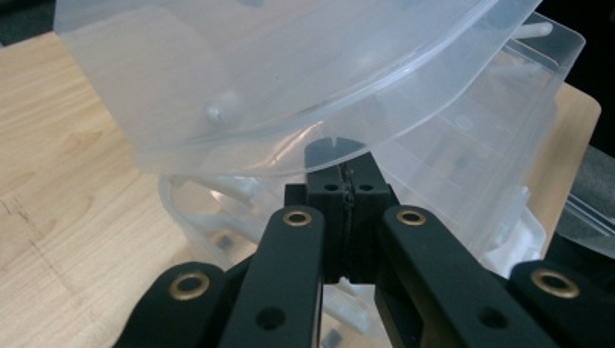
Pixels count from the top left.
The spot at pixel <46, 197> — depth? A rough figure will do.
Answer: About 29cm
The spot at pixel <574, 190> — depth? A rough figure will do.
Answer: About 126cm
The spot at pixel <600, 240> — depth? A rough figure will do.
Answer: About 43cm
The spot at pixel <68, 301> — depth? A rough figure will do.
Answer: About 25cm
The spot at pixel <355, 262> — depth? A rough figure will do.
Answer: About 9cm
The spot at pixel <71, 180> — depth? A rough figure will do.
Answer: About 31cm
